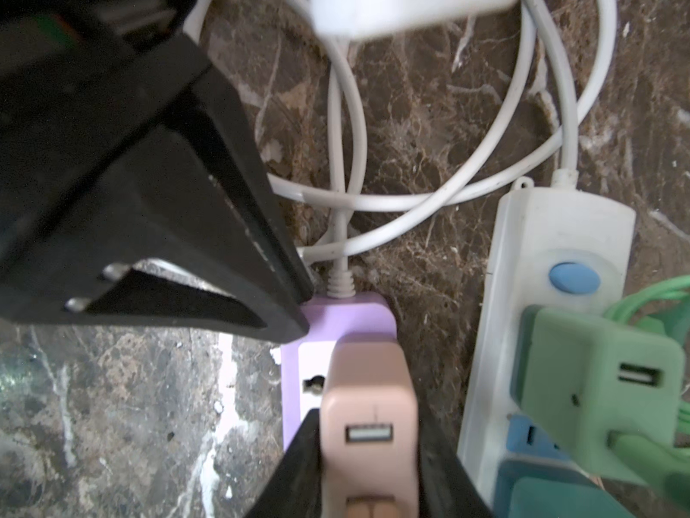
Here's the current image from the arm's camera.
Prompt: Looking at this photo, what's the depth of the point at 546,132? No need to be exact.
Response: 0.15 m

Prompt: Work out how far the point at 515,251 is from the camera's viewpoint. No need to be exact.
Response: 0.12 m

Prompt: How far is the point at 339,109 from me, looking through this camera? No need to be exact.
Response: 0.15 m

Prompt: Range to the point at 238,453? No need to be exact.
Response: 0.16 m

